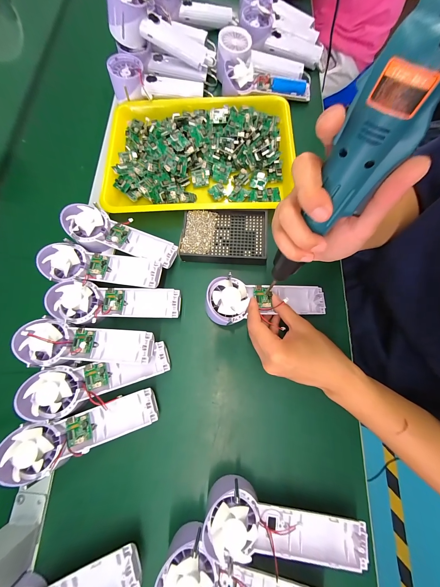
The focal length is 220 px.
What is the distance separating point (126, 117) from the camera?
0.419 metres

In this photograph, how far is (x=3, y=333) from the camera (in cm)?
86.7

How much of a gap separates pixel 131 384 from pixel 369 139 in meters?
0.335

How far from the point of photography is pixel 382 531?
3.122 ft

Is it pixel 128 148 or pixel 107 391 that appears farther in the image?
pixel 128 148

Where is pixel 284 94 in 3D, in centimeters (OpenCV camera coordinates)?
(12.7, -38.9, 42.6)

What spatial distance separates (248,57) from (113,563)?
2.590 ft

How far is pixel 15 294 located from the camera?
3.033 ft

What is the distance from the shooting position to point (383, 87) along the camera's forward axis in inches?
4.42

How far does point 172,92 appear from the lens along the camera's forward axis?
0.423 m

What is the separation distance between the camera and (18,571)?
24.7 cm

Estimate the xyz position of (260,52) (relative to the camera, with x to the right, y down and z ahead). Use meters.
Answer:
(0.080, -0.476, 0.429)

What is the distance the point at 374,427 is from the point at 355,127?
12.21 inches

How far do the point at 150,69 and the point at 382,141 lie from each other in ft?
1.704

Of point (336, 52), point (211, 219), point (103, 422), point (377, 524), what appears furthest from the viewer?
point (377, 524)

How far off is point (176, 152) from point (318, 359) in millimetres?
388

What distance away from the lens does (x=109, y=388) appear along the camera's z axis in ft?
0.934

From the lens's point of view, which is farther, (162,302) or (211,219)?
(211,219)

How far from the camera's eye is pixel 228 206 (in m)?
0.353

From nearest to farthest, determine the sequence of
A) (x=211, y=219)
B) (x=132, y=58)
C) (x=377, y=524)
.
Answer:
(x=211, y=219), (x=132, y=58), (x=377, y=524)

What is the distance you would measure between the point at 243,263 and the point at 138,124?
34.4 centimetres

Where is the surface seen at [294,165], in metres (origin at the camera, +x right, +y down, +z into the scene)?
(0.057, -0.097, 0.165)

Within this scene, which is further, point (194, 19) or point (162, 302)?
point (194, 19)
